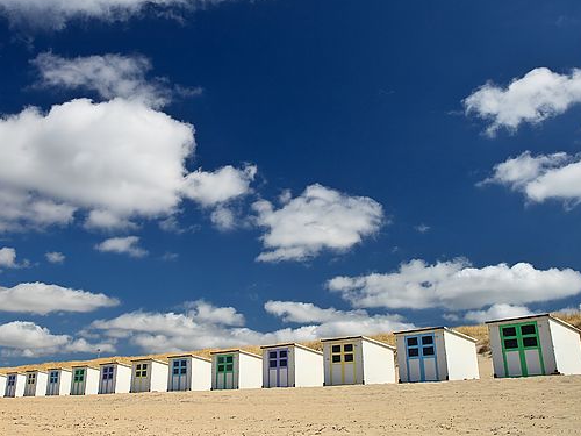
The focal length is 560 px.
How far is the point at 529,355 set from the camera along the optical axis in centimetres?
2578

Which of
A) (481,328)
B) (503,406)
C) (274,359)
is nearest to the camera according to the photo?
(503,406)

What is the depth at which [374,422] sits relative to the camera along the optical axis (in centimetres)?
1366

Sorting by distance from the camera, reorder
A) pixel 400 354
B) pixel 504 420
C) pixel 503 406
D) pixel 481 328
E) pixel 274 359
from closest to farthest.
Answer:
pixel 504 420
pixel 503 406
pixel 400 354
pixel 274 359
pixel 481 328

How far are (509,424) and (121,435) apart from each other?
26.9 feet

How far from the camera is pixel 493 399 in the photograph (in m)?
17.0

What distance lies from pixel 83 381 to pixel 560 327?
39864 mm

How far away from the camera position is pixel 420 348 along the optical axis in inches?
1176

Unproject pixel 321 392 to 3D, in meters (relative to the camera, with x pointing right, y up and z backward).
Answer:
(1.20, -7.58, -24.96)

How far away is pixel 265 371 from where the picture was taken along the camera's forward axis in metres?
36.5

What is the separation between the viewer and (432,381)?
91.2ft

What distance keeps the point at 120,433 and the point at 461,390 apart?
12384 mm

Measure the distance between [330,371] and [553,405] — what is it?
63.4 ft

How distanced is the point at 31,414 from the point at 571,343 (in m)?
22.9

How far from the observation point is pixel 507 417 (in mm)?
13387

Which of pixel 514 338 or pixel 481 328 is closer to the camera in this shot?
pixel 514 338

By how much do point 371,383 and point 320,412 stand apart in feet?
49.9

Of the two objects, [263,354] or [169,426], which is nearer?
[169,426]

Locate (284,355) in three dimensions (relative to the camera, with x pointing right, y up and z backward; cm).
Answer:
(-58, -873, -3611)

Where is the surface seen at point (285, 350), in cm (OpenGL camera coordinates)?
(-51, -846, -3620)

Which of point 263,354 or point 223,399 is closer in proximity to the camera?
point 223,399

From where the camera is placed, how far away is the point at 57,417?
59.1ft

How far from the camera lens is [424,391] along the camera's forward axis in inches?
836
